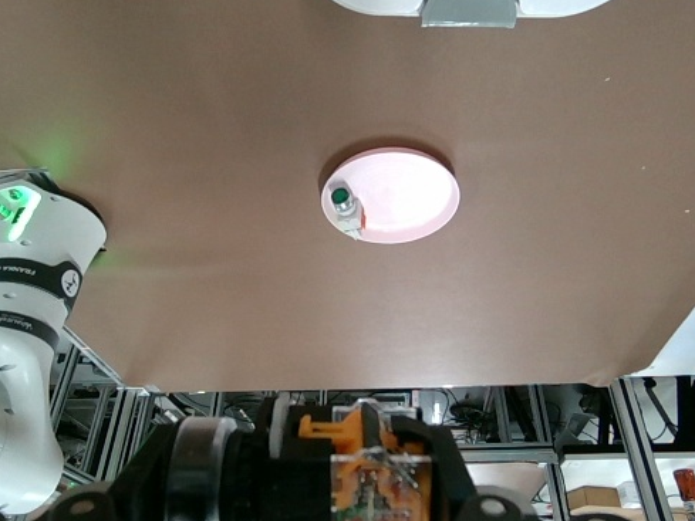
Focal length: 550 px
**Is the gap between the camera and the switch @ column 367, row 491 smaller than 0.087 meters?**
Nope.

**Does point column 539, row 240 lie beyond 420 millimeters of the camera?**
Yep.

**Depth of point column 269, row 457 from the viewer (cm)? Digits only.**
12.9

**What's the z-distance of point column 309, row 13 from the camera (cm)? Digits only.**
53.6

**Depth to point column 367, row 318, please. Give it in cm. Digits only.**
103.7

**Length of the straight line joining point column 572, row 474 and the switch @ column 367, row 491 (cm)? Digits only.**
196.2

